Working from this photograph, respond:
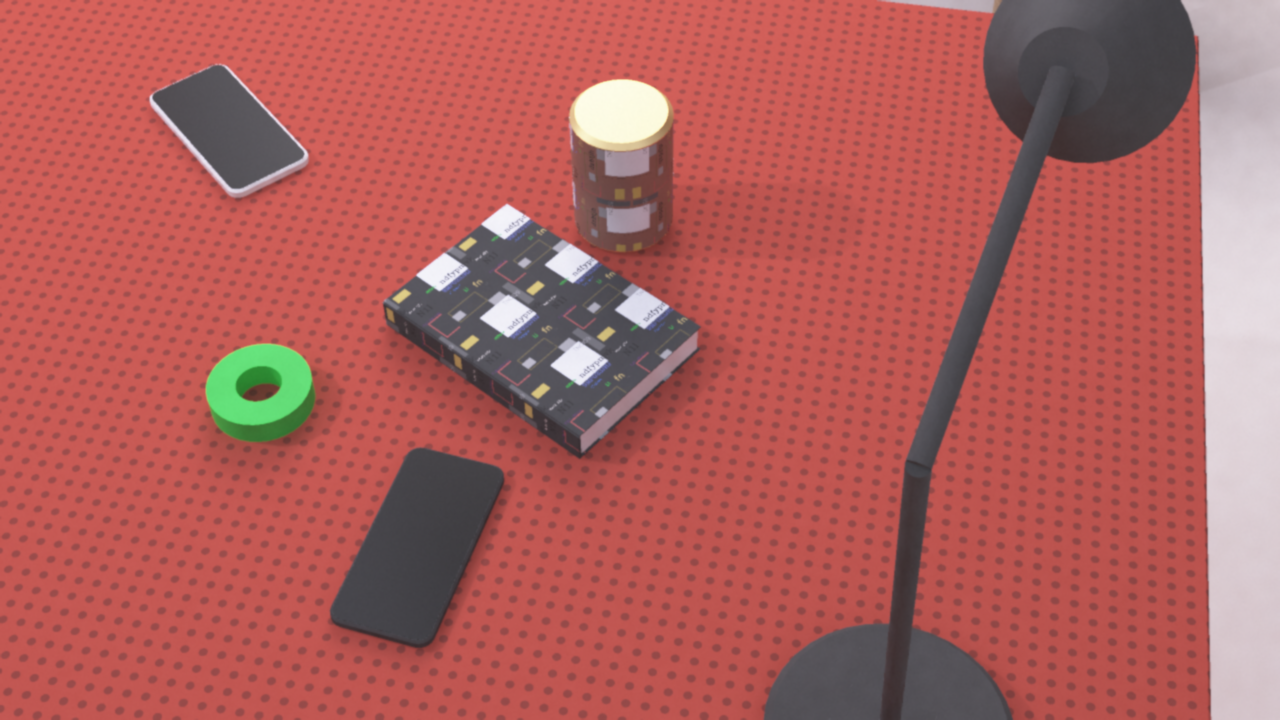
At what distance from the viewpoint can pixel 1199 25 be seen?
8.522ft

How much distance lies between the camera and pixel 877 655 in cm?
109.5

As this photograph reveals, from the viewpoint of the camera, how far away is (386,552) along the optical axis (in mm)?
1158

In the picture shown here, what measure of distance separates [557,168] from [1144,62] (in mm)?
641

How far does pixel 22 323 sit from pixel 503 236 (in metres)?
0.351

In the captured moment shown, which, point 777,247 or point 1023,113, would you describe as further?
point 777,247

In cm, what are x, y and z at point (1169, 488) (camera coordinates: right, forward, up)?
(35.1, 119.5, -8.5)

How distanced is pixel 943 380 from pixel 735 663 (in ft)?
1.267

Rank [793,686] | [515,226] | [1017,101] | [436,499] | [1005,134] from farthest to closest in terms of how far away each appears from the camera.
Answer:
[1005,134]
[515,226]
[436,499]
[793,686]
[1017,101]

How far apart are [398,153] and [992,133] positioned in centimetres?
46.6

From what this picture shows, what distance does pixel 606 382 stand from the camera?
1.226 metres

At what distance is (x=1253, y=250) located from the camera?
7.576ft

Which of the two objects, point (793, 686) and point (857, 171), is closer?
point (793, 686)

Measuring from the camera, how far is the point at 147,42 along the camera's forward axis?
1.499 m

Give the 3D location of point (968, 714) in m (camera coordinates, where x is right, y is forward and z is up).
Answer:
(0.195, 1.068, -0.210)

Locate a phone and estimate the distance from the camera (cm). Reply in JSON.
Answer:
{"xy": [418, 548], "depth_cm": 116.0}

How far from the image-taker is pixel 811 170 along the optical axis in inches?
54.86

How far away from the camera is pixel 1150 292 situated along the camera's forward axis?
1309 mm
